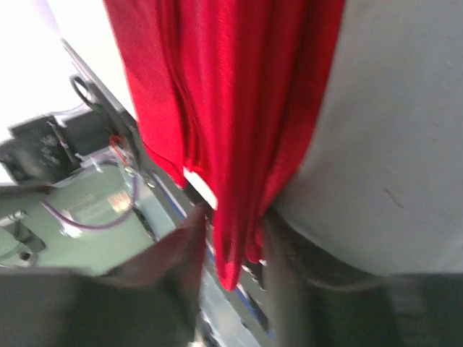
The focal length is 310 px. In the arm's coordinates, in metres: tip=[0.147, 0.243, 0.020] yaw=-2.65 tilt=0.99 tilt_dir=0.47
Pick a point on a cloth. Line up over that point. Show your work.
Cloth: pixel (228, 58)
Where the gripper would land: (257, 196)
Offset right in the picture ≈ 0.007 m (measured in the arm's xy plane; from this camera angle, the point appears left of the landing spot)
Offset up in the picture ≈ 0.083 m
Picture right, in the arm's axes = (cos(yaw), sin(yaw)) = (cos(-2.65), sin(-2.65)) = (-0.882, -0.472)
Picture up, in the arm's axes = (-sin(yaw), cos(yaw)) = (0.472, -0.882)
Move = offset right × picture right + offset up × picture up = 0.007 × (-0.882, -0.472) + 0.083 × (0.472, -0.882) = (0.033, -0.077) m
Goal = tip + move = (0.147, 0.243) + (0.033, -0.077) = (0.180, 0.166) m
Length of the move = √(0.033² + (-0.077)²) = 0.084 m
Lined up before the move (within 0.02 m)? 0.084 ≥ 0.02, so no
